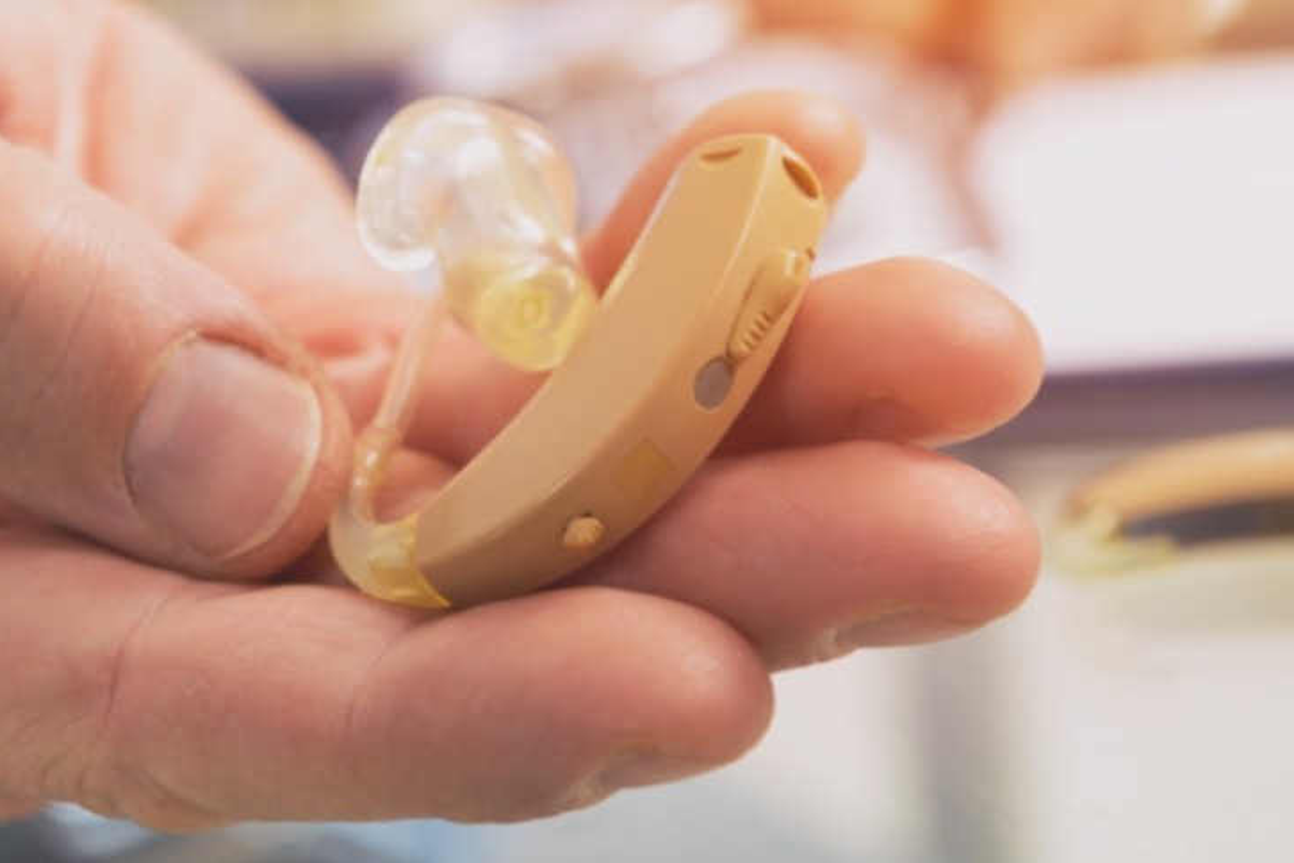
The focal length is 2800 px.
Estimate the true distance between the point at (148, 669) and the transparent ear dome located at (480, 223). ~0.046m
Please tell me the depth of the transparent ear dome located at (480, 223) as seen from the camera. ~0.219m
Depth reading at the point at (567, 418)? ~0.193m
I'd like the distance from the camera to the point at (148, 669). ~0.195m
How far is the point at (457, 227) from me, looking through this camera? ~0.220m
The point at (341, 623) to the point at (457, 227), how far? ~0.040m
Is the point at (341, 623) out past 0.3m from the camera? no
